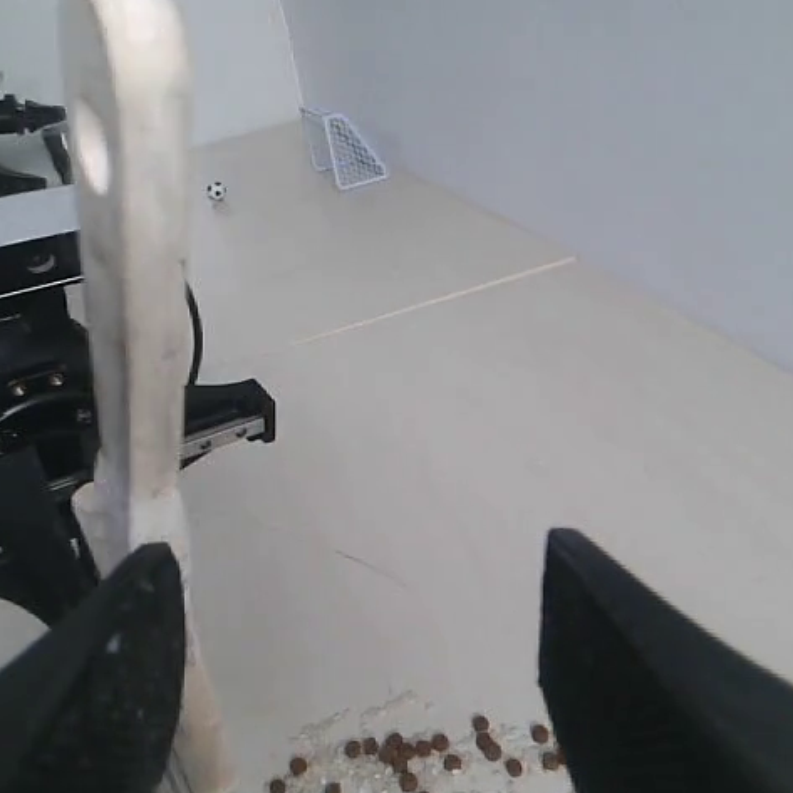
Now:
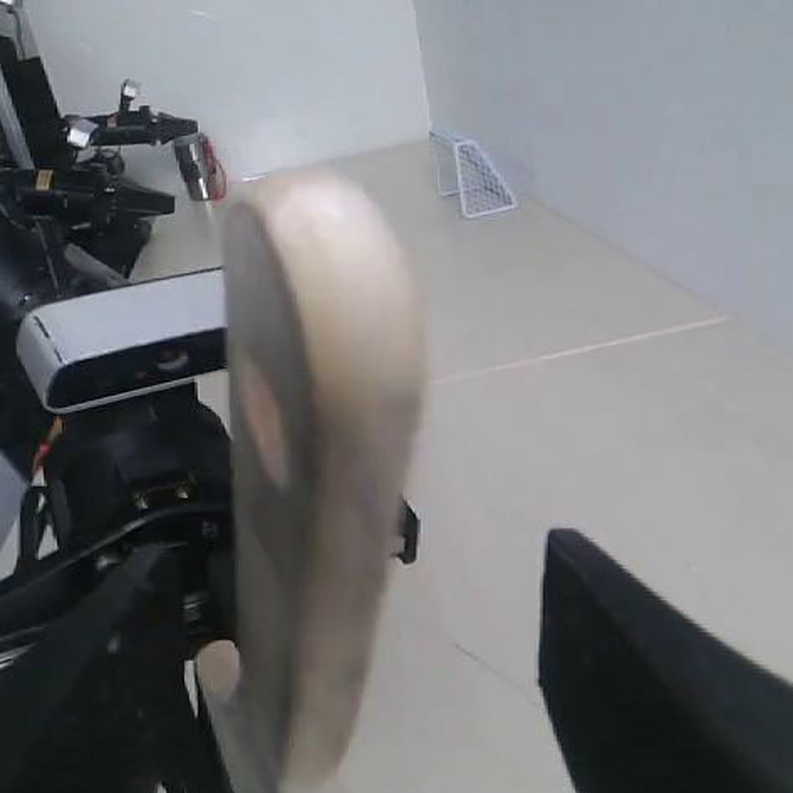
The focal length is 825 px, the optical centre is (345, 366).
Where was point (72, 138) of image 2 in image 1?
out of view
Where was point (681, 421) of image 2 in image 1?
[535, 349]
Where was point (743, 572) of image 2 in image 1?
[587, 466]
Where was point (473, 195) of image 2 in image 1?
[346, 167]
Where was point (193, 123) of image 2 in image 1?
[61, 109]
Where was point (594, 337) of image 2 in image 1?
[459, 285]
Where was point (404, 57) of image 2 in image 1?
[271, 38]
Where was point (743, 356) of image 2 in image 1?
[588, 290]
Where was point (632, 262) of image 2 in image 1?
[492, 217]
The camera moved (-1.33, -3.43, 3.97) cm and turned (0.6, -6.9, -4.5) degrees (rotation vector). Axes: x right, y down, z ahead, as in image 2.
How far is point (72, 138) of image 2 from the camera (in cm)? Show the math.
Same point in image 1: out of view, so can't triangulate
Depth ~ 99.6 cm
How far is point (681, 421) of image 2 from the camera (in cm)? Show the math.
Same point in image 1: (535, 349)
Lens distortion: small
With the camera's turn undone = (535, 349) rotated by (-0.6, 6.9, 4.5) degrees = (643, 377)
Parallax in y = 377 - 421 = -44 px
Pixels from centre = 377 - 366 = 11 px
Depth = (focal length * move down - pixels from centre * move ahead) / parallax = (825 * (-3.43) - 11 * 3.97) / (-44) = (-2829.75 - 43.67) / (-44) = -2873.42 / (-44) = 65.3 cm
